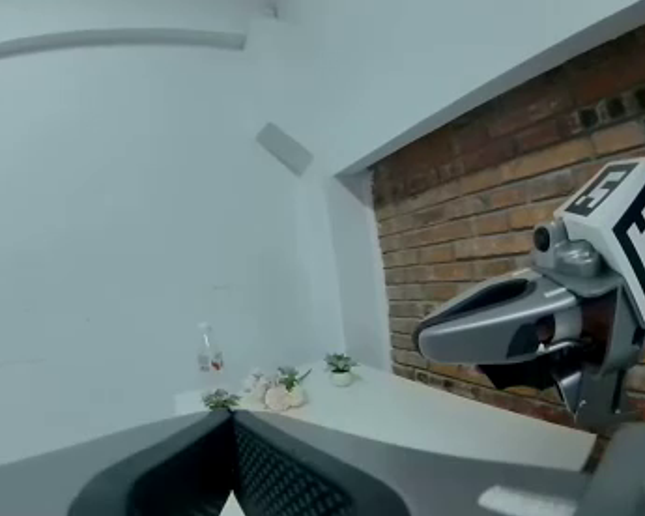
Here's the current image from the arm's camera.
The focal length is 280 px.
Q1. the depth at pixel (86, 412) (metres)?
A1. It's roughly 0.581 metres from the lens.

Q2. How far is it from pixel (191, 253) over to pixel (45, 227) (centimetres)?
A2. About 47.5 centimetres apart.

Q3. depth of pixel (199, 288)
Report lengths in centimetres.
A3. Depth: 82.7 centimetres.

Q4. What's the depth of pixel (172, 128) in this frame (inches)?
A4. Depth: 32.7 inches.

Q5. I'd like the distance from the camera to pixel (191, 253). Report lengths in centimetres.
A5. The depth is 82.6 centimetres.

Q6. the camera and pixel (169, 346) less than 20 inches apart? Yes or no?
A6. No

